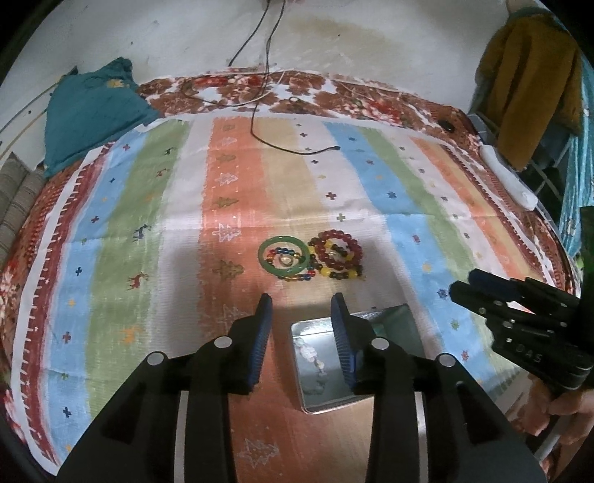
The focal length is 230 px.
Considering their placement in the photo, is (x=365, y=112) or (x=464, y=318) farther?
(x=365, y=112)

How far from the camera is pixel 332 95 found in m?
0.74

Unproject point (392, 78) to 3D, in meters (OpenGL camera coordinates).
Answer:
(0.441, 0.807, -0.820)

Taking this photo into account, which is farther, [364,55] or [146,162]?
[364,55]

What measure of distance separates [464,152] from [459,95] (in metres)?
0.47

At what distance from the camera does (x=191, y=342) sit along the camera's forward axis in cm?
22.9

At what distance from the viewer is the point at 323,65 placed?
0.76 metres

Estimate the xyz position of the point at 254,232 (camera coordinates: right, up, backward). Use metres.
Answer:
(-0.072, 0.019, -0.347)

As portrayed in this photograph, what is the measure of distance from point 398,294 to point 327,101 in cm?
72.5

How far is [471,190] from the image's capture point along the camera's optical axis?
594 millimetres

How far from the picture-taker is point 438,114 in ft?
2.82

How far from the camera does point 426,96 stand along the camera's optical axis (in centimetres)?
89.5

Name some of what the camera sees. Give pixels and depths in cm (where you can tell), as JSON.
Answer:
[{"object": "green bangle", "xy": [283, 256]}, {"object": "pale clear-bead bracelet", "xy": [314, 362]}, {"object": "black cable", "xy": [304, 153]}, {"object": "striped cloth", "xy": [111, 260], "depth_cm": 26.5}, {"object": "small metal tin", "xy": [394, 320], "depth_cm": 25.8}, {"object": "red bead bracelet", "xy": [337, 251]}]

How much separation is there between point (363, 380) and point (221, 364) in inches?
1.93

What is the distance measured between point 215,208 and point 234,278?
133mm

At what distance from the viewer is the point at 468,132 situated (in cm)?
83.3

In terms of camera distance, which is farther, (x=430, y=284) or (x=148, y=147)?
(x=148, y=147)

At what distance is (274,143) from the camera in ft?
1.64
